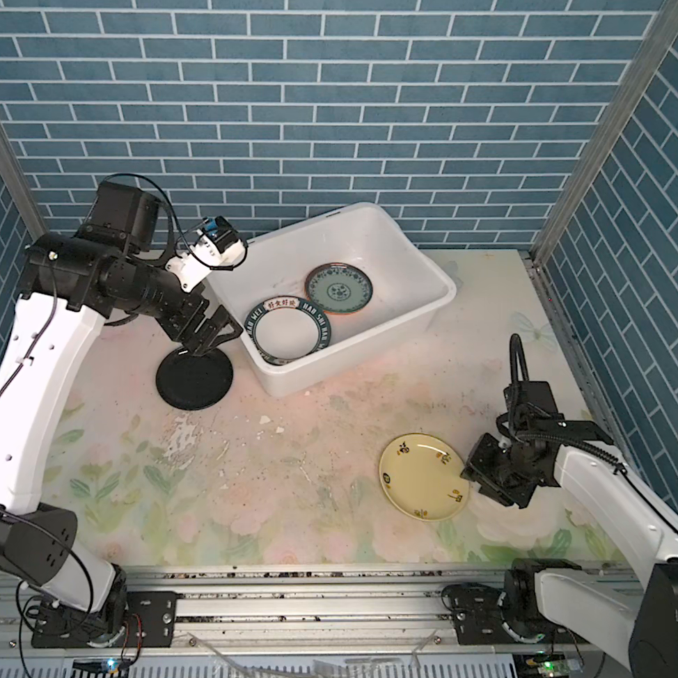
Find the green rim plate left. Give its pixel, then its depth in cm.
(285, 330), 106.8 cm
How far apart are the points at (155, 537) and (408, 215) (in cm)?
85.0
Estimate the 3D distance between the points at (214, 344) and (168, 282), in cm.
9.1
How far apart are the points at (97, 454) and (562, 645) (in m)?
0.78
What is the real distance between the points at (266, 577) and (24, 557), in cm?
49.9
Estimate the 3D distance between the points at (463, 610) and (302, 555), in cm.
24.7
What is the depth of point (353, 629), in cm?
74.5
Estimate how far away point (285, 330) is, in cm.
106.8
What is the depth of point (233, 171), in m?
1.09
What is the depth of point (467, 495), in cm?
85.7
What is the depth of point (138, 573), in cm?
81.2
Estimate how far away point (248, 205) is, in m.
1.17
